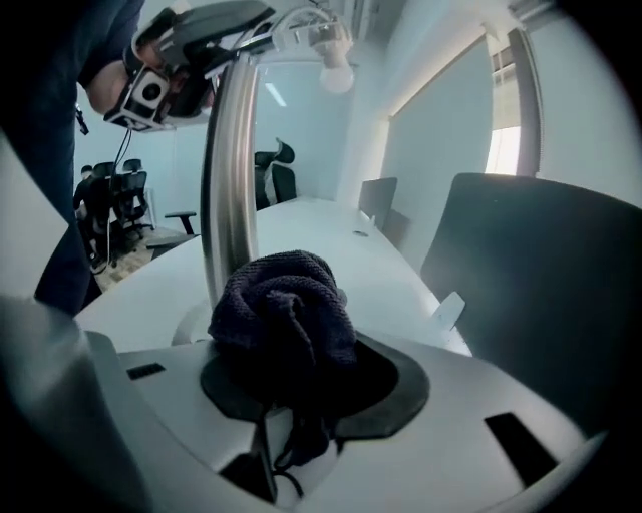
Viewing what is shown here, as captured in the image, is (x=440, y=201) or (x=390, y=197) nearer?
(x=440, y=201)

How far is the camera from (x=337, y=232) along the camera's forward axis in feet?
1.889

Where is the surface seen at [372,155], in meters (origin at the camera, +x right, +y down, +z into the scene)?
(0.561, -1.040, 1.398)

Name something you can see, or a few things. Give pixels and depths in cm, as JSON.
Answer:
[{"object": "cloth", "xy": [285, 300], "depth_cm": 7.0}]

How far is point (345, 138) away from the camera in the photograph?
4.462ft

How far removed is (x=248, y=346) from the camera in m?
0.066

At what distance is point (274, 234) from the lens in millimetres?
453

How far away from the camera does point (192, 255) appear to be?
0.895 ft

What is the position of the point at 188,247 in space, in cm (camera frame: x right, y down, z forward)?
(-31.6, -1.3, 29.5)

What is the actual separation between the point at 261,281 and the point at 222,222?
44 mm

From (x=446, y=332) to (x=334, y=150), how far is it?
1.740 meters

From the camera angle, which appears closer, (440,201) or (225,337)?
(225,337)

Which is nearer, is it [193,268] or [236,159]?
[236,159]

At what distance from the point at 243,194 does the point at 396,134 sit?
57.99 inches

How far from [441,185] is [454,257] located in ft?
1.495

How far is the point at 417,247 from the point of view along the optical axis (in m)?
0.601

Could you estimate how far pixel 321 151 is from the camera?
144.2 centimetres

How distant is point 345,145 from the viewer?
139.2 cm
